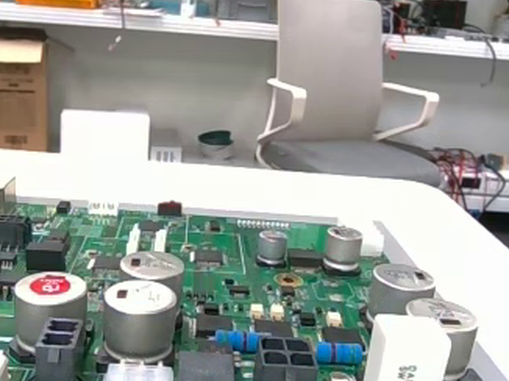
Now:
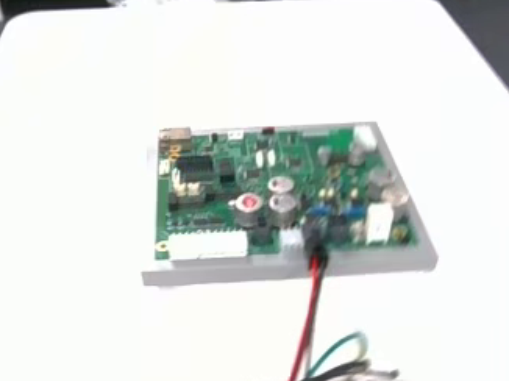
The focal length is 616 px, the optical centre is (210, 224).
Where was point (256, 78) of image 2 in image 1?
hidden
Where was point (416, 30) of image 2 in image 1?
[417, 211]
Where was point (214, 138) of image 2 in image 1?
[63, 205]
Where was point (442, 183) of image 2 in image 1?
out of view
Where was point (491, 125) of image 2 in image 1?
out of view
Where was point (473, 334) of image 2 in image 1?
out of view
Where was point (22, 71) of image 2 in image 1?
out of view
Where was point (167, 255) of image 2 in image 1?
out of view
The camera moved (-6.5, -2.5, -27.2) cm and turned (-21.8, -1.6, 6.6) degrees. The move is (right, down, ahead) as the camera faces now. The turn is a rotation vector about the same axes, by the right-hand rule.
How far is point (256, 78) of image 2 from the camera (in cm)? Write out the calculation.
Match in image 1: hidden, so can't triangulate
Depth by eye ≈ 88.7 cm
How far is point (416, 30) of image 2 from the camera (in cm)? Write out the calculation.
Match in image 1: (417, 211)
Lens distortion: small
With the camera's turn undone = (417, 211) rotated by (21.8, 1.6, -6.6) degrees = (440, -67)
Parallax in y = -67 - 30 = -97 px
Pixels from centre = -67 - 224 = -291 px
Depth = (focal length * move down - pixels from centre * move ahead) / parallax = (616 * (-2.5) - (-291) * (-27.2)) / (-97) = (-1540 - 7915.2) / (-97) = -9455.2 / (-97) = 97.5 cm
